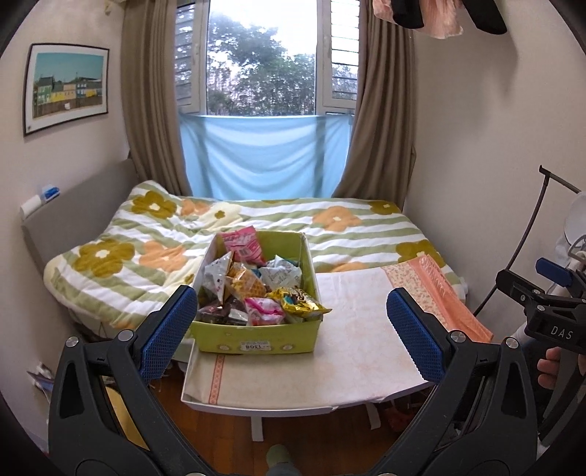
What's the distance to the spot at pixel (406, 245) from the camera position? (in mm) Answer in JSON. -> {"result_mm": 1079}
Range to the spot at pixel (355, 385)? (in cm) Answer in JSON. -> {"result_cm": 34.5}
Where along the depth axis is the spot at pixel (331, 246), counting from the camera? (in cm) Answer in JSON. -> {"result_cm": 107.2}
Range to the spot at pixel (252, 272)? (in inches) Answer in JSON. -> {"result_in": 18.4}
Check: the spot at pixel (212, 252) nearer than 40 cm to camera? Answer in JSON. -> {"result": false}
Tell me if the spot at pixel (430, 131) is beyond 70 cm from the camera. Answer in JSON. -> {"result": true}
